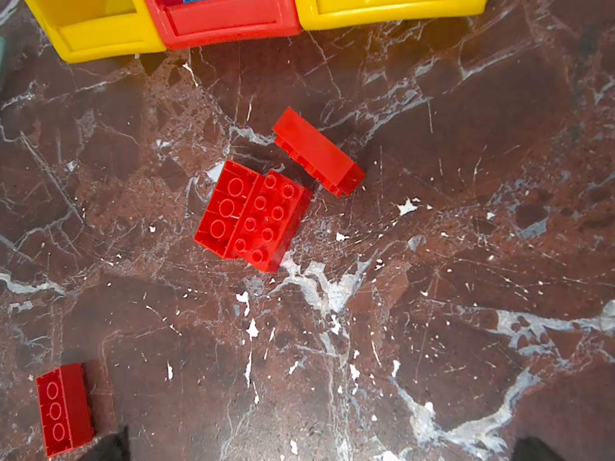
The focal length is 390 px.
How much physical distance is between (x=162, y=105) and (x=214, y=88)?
0.06m

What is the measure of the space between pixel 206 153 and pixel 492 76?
0.731 ft

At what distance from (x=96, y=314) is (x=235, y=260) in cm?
15.0

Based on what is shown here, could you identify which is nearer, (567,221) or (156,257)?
(567,221)

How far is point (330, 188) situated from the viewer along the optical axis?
258 mm

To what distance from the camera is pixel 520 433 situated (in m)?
0.22

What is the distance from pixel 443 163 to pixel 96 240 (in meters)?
0.31

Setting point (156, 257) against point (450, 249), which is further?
point (156, 257)

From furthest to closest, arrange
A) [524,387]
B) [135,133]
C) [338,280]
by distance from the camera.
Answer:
[135,133] > [338,280] > [524,387]

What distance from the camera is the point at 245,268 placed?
0.995ft

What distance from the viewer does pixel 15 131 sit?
1.401ft

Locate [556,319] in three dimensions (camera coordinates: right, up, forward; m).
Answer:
(0.145, -0.048, 0.223)

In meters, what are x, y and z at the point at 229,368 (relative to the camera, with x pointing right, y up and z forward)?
(-0.060, -0.099, 0.298)

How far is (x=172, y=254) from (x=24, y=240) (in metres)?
0.19

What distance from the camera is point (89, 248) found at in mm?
367

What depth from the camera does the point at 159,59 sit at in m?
0.36

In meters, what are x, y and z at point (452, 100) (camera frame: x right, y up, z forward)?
(0.097, 0.082, 0.259)

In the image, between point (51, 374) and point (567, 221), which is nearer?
point (567, 221)

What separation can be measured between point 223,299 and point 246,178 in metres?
0.09

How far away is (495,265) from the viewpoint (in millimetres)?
238

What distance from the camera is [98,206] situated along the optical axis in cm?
36.8

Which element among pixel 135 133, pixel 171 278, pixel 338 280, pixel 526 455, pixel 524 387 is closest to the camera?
pixel 526 455

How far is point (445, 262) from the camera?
0.25 metres
